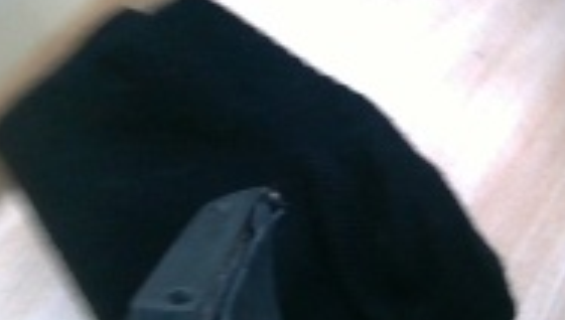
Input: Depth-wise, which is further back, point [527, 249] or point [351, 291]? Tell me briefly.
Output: It's point [527, 249].
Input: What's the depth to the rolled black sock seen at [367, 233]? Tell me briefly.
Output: Its depth is about 0.134 m.
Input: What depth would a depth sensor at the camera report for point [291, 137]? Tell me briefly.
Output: Maybe 0.140 m.
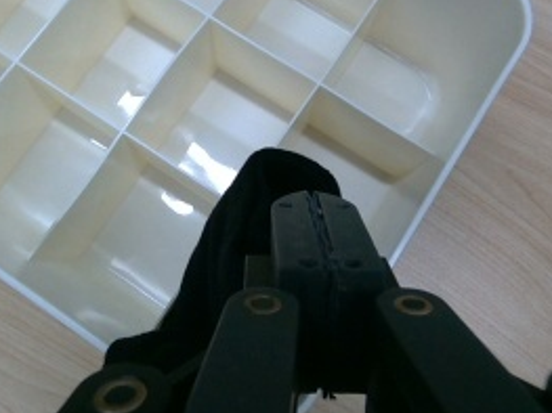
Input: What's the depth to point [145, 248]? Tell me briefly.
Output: Its depth is about 0.229 m.
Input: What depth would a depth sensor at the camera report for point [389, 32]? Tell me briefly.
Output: Maybe 0.236 m.
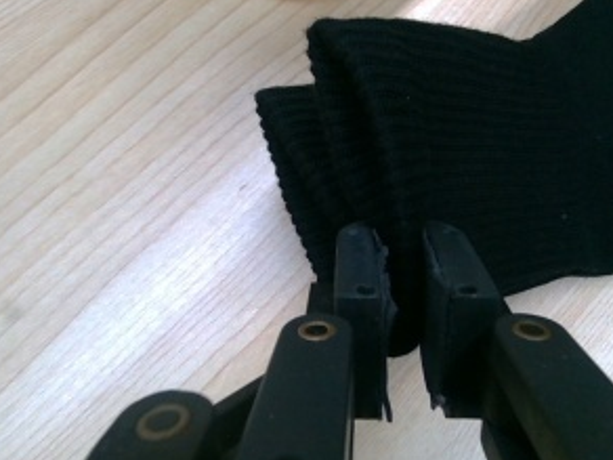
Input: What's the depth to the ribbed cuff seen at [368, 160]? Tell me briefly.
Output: Its depth is about 0.099 m.
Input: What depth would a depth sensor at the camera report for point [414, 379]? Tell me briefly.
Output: Maybe 0.160 m.
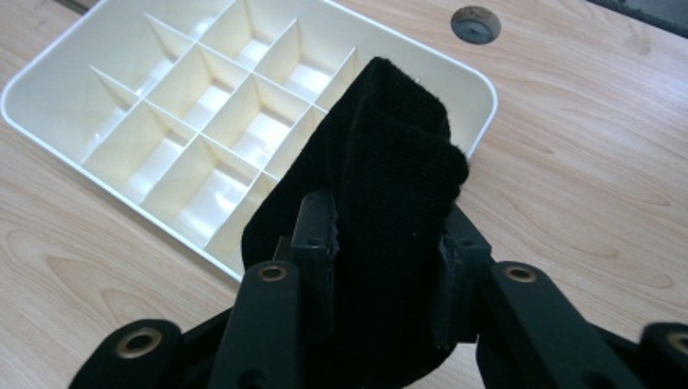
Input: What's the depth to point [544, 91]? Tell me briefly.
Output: Its depth is about 0.324 m.
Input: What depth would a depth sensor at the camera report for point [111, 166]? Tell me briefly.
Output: Maybe 0.275 m.
